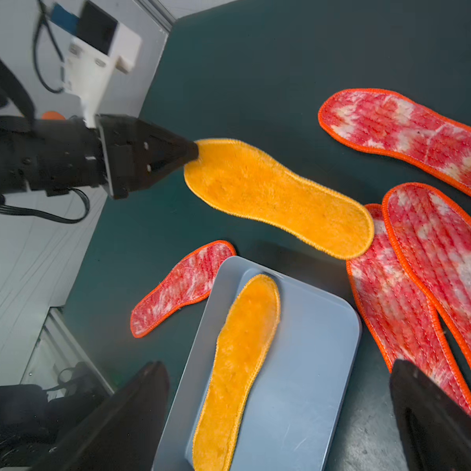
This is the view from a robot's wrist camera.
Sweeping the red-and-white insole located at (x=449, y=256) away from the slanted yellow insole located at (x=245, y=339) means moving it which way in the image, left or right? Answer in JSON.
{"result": "right"}

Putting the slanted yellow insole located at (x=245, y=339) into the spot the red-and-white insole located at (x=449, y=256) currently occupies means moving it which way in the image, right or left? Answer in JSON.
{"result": "right"}

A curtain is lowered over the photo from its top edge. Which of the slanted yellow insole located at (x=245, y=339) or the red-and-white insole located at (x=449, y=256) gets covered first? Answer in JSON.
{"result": "the red-and-white insole"}

